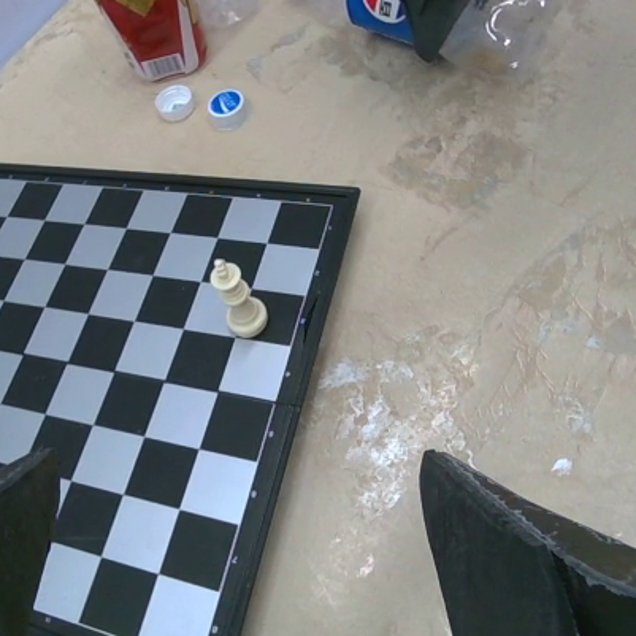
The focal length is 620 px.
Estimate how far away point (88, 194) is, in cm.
46.1
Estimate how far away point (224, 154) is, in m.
0.48
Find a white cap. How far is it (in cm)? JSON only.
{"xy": [227, 107], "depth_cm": 48.0}
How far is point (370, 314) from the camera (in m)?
0.39
